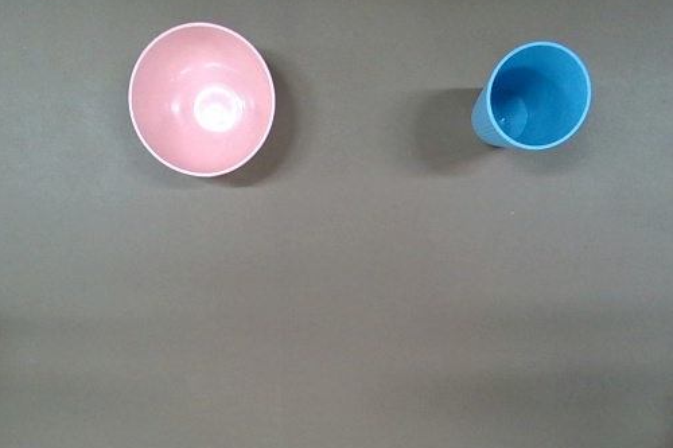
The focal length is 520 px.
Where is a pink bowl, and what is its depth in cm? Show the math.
Position in the image: (202, 90)
Edge pixels: (148, 45), (255, 153)
Apparent size = sqrt((255 - 148)**2 + (153 - 45)**2) = 152 px
True size ~ 13.6 cm
Depth = focal length * true size / apparent size = 520 * 13.6 / 152 = 46.5 cm
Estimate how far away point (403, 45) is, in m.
0.509
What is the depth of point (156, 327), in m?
0.563
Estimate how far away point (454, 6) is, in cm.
50.1
